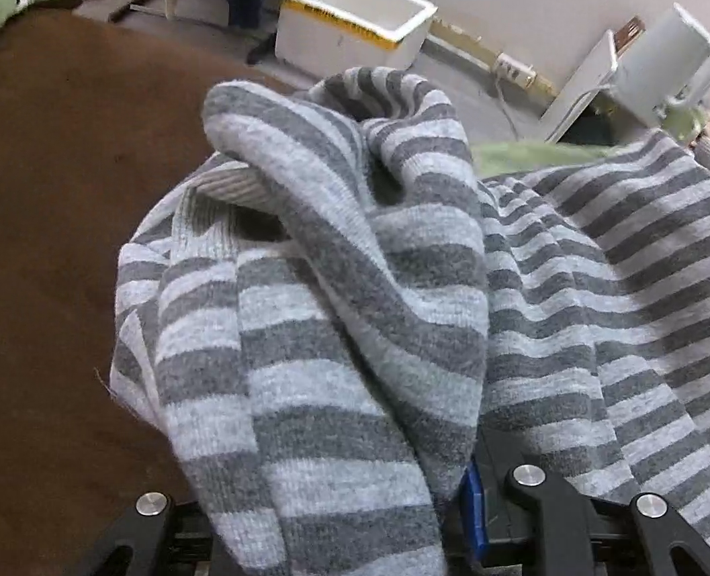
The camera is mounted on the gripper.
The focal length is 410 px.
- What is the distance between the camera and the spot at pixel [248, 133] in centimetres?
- approx. 7.6 cm
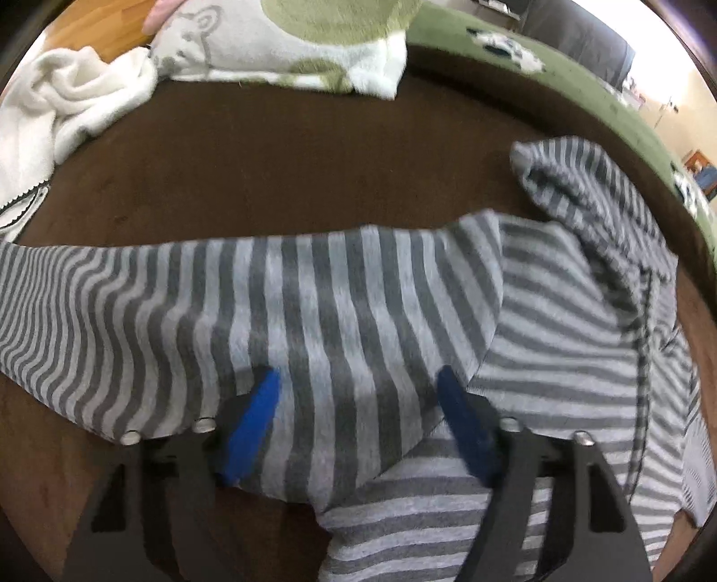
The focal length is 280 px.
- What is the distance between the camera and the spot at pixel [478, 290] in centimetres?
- approx. 13.9 cm
